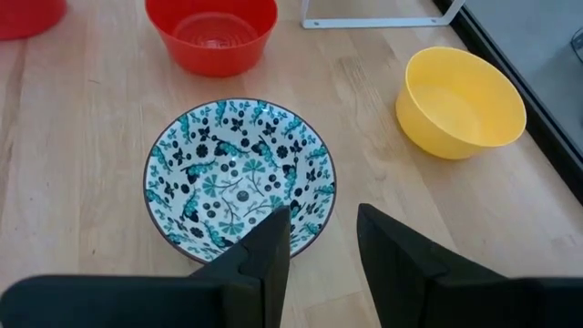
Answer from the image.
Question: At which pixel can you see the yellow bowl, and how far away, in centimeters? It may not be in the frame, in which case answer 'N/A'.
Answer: (460, 101), 32.3 cm

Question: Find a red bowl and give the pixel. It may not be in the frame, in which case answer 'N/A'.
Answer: (211, 32)

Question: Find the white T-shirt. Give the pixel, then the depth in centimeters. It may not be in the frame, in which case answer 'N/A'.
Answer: N/A

